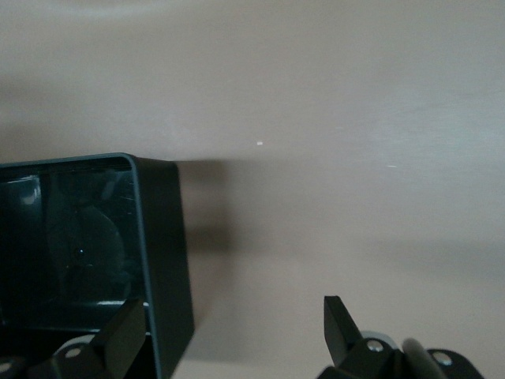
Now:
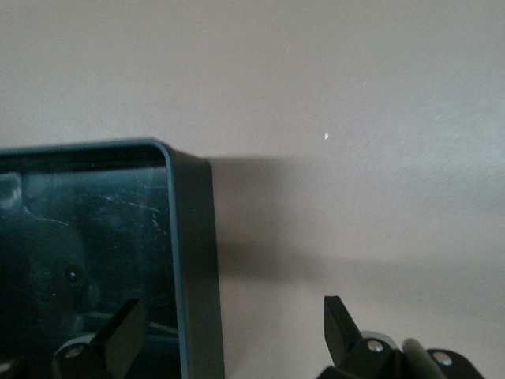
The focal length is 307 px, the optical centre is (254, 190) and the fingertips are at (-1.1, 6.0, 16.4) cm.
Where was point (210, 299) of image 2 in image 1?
[178, 274]
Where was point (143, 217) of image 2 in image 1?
[129, 207]
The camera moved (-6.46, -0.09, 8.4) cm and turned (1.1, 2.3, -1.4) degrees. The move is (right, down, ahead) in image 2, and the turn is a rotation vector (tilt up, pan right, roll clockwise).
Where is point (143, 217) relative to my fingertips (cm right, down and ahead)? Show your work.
In image 1: (129, 207)
Lens distortion: small
Corrected for the turn = (129, 207) rotated by (-1.1, -2.3, 1.4) degrees = (114, 210)
Disparity in x = 114 - 143 = -29 px
Pixels from centre = 114 - 254 = -140 px
Depth = (focal length * move right - pixels from centre * move ahead) / disparity = (307 * (-6.46) - (-140) * 8.4) / (-29) = (-1983.22 - (-1176)) / (-29) = -807.22 / (-29) = 27.8 cm
Right of the camera = (x - centre x) * depth / focal length = (143 - 254) * 27.8 / 307 = -10.1 cm
Down from the camera = (y - centre y) * depth / focal length = (217 - 190) * 27.8 / 307 = 2.4 cm
Offset = (right, down, depth) - fingertips = (-10.1, 2.4, 27.8) - (-1.1, 6.0, 16.4) = (-9.0, -3.6, 11.4) cm
Between the fingers? no
